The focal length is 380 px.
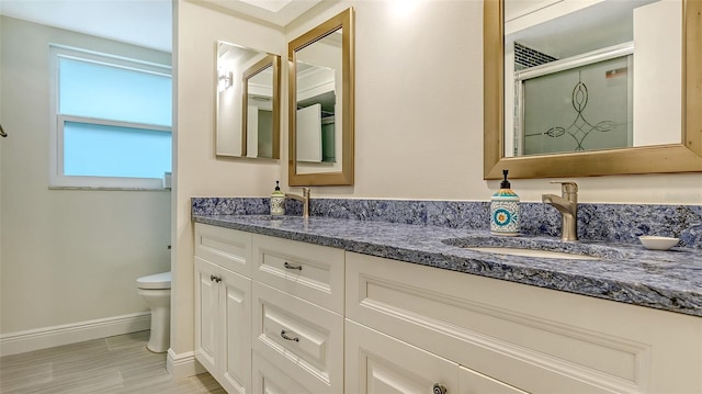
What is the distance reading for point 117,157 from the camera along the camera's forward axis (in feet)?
9.43

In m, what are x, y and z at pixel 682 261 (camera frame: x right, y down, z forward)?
(0.64, 0.13, 0.74)

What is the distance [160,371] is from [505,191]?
209cm

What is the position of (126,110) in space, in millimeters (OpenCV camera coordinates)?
(-1716, -663, 2934)

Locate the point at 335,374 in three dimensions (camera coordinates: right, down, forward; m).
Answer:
(-0.04, 0.50, 1.08)

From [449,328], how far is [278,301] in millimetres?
730

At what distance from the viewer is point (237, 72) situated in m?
2.29

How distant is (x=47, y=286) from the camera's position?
8.40 feet

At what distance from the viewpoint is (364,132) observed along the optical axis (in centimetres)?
189

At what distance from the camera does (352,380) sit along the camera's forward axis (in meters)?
1.02

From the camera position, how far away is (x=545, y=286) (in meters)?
0.63

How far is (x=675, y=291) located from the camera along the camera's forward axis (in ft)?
1.65

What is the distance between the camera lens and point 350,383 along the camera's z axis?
103 cm

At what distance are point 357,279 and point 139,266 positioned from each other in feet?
8.13

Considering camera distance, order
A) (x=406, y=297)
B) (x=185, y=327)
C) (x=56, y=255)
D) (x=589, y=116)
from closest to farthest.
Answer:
(x=406, y=297) → (x=589, y=116) → (x=185, y=327) → (x=56, y=255)

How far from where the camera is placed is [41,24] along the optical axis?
255 cm

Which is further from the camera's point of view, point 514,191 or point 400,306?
point 514,191

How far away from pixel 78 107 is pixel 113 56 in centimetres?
45

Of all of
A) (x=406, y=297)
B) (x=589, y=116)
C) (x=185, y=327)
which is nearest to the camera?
(x=406, y=297)

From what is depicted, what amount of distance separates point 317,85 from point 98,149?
1.81 metres

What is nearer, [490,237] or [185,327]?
[490,237]

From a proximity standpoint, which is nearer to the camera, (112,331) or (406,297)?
(406,297)

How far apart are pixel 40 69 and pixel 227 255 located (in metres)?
2.02
